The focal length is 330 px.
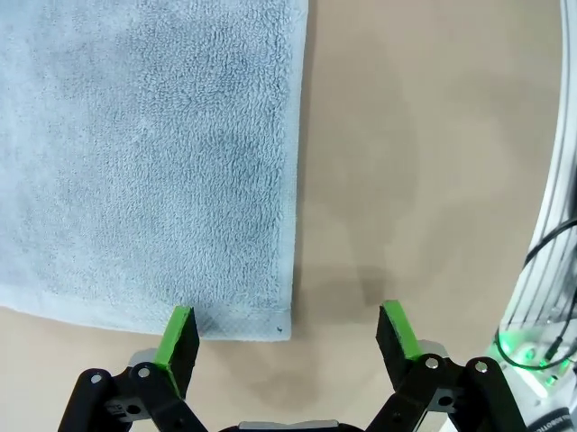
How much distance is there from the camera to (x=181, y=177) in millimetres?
128

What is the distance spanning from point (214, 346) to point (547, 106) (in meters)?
0.212

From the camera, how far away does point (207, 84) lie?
0.378 feet

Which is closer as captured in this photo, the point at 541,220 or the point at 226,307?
the point at 226,307

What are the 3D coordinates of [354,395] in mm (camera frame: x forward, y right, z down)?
(176, 41, 104)

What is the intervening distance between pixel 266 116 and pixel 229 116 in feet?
0.047

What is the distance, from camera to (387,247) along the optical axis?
142 mm

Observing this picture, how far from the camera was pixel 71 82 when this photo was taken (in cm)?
11.0

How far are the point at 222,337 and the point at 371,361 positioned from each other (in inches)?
3.23

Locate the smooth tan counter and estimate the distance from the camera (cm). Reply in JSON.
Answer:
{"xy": [433, 136], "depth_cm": 12.5}

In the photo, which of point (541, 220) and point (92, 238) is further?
point (541, 220)

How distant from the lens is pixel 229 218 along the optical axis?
5.30 inches

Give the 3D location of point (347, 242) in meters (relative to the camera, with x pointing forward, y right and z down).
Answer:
(0.140, 0.026, 0.008)

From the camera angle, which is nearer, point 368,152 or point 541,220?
point 368,152

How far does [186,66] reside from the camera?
0.112 meters

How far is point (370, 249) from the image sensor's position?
142mm

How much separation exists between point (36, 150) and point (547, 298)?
0.532 metres

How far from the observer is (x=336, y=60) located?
0.374 feet
